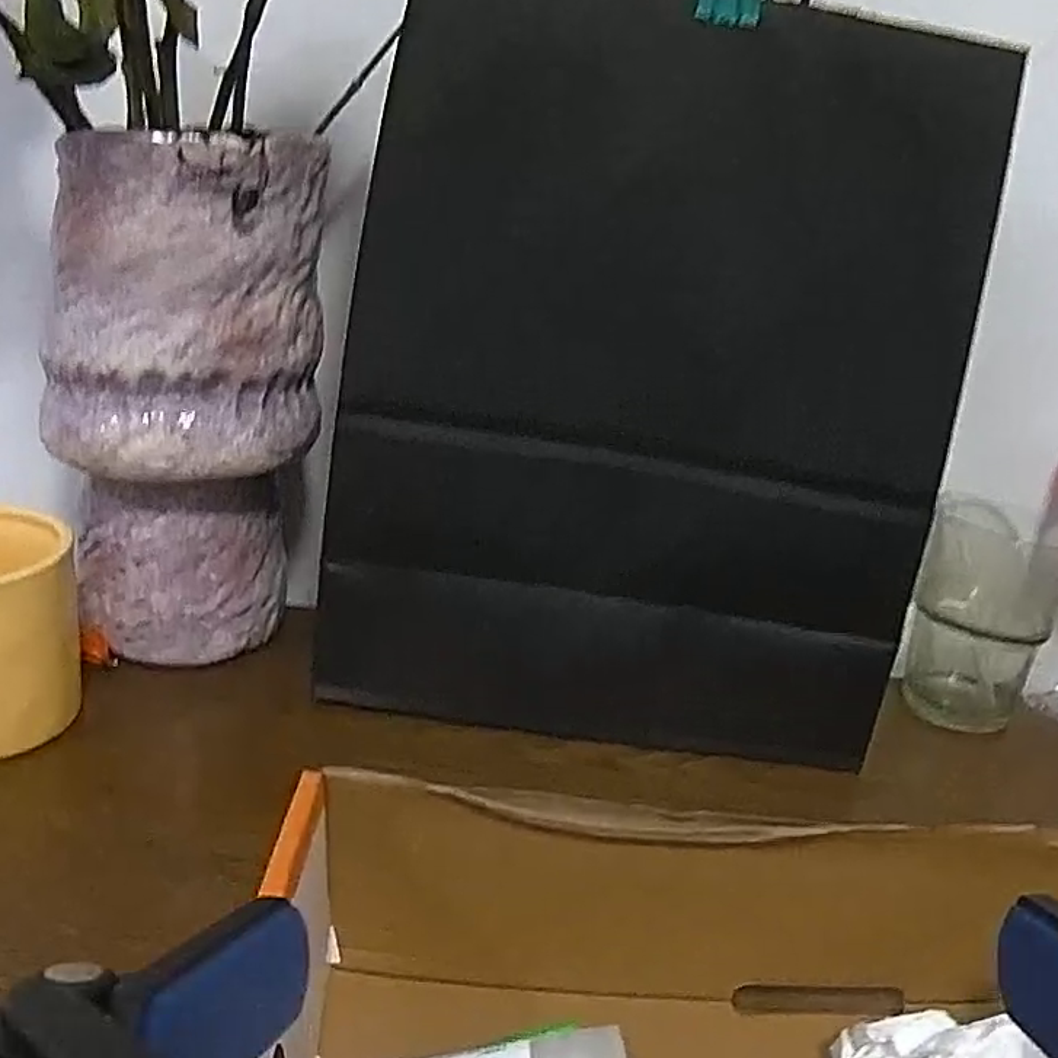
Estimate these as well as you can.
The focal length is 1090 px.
What horizontal direction, left or right, takes the orange-rimmed cardboard box at (x=462, y=914) to the black paper bag at (x=673, y=271) in this picture?
A: left
B: right
B
Robot gripper fingers open to 10 cm: is the black paper bag at (x=673, y=271) narrow enough to fit between them?
A: Yes
B: No
B
As the frame is displayed, does the black paper bag at (x=673, y=271) sit down or up from the orange-rimmed cardboard box at (x=462, y=914)?
A: down
B: up
B
